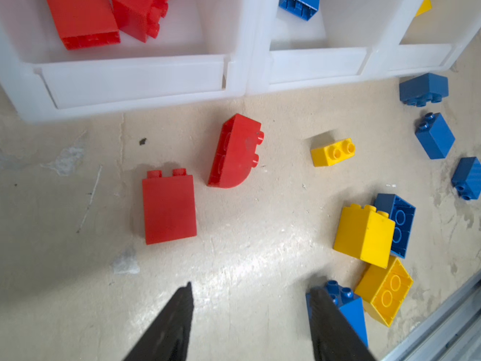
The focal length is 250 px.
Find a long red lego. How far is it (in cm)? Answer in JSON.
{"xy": [241, 137], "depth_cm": 16.2}
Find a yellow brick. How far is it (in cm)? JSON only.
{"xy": [365, 228], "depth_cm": 20.1}
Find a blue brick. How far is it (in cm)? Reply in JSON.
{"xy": [433, 134], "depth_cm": 26.9}
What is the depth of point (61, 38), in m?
0.139
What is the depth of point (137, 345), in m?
0.069
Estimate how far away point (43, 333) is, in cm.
13.9
